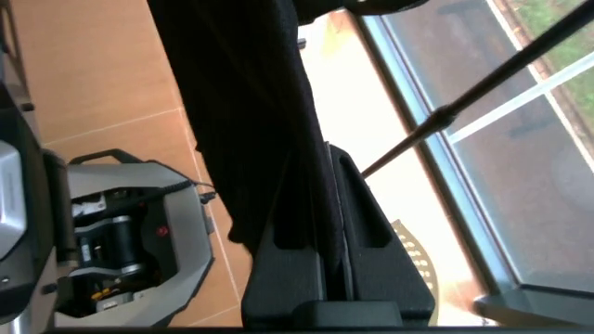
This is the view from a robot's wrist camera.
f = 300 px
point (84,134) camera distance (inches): 45
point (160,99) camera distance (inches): 48
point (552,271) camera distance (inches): 44
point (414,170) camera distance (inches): 49
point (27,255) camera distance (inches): 12
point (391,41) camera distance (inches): 54
